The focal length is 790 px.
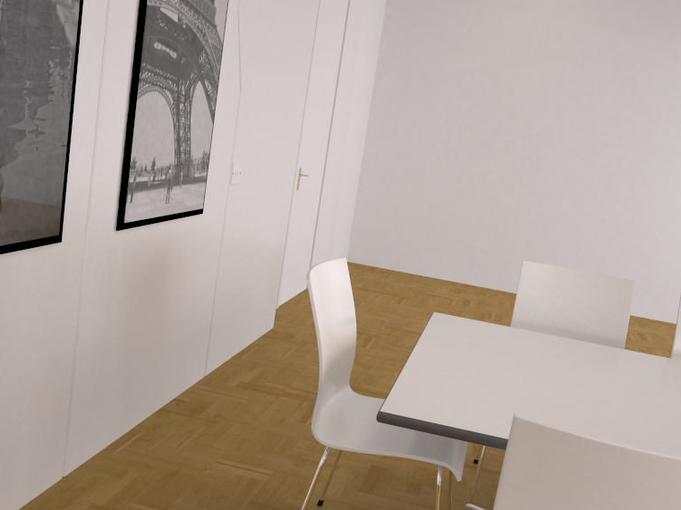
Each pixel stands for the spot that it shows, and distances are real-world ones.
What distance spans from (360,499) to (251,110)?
2033 millimetres

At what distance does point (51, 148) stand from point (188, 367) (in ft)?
5.57

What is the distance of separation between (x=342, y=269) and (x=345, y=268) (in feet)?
0.09

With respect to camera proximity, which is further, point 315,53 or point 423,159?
point 423,159

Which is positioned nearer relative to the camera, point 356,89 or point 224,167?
point 224,167

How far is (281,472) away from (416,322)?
9.66ft

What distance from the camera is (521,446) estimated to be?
4.68ft

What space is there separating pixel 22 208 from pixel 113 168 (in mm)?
534

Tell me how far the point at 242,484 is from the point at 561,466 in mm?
1825

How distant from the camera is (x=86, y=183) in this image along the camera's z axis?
264cm

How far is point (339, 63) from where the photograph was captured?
6.24m

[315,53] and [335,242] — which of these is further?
[335,242]

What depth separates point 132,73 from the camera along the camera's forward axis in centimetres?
280

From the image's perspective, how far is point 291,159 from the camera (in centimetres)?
490

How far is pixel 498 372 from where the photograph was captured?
238 cm

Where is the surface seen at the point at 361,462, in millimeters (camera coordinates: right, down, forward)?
(91, 875, 3337)

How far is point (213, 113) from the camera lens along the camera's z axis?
11.6ft

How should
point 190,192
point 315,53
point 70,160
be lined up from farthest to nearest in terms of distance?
1. point 315,53
2. point 190,192
3. point 70,160

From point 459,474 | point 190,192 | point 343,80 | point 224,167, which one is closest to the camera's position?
point 459,474

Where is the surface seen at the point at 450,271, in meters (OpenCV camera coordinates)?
(1.10, 0.16, 7.86)

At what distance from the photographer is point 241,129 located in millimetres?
3956

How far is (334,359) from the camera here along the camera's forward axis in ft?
8.37

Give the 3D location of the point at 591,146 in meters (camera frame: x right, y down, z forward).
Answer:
(2.37, -1.02, 7.41)
